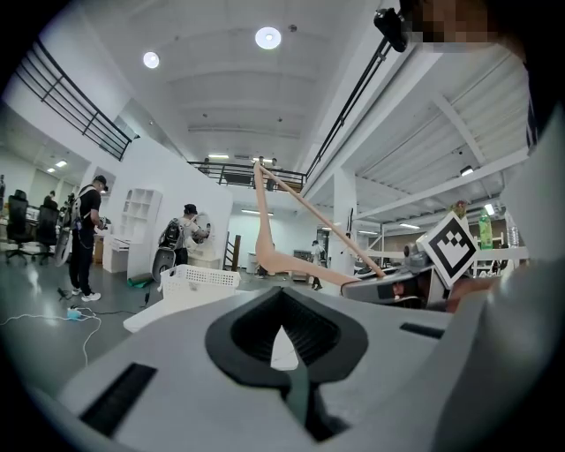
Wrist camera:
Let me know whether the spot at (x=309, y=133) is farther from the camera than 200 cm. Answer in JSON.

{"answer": true}

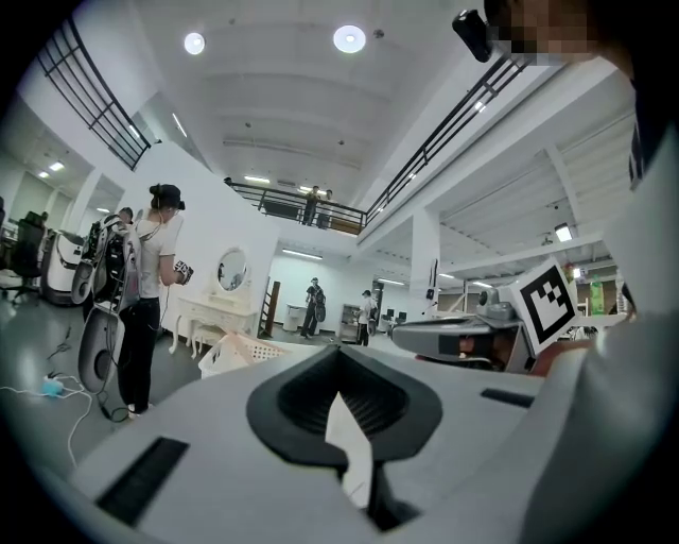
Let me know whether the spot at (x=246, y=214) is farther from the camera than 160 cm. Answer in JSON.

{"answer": true}

